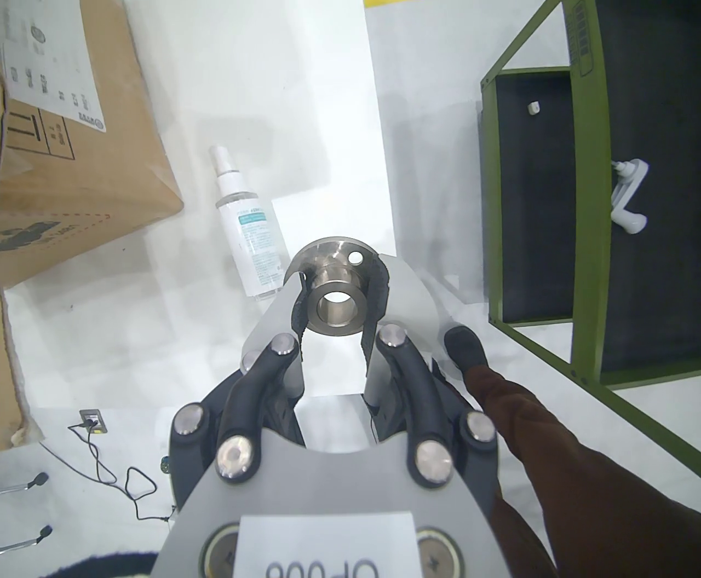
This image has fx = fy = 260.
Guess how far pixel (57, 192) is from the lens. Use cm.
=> roughly 14.2 cm
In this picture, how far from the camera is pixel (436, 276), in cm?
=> roughly 85.4 cm
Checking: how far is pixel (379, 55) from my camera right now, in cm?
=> roughly 74.6 cm
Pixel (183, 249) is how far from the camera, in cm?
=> roughly 27.7 cm
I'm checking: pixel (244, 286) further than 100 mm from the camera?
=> yes
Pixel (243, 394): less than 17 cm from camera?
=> yes
